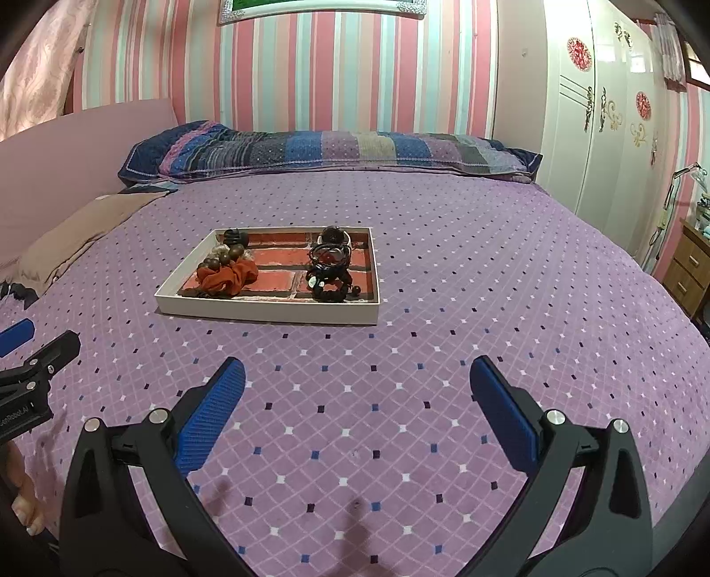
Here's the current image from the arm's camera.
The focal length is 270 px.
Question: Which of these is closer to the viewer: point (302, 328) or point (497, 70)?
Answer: Point (302, 328).

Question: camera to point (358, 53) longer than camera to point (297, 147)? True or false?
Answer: True.

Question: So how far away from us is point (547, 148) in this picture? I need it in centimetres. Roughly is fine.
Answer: 107 cm.

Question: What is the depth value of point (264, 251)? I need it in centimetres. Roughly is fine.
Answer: 51 cm.

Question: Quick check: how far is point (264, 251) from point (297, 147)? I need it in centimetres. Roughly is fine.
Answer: 80 cm.

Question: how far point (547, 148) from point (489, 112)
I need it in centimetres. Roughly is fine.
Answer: 64 cm.

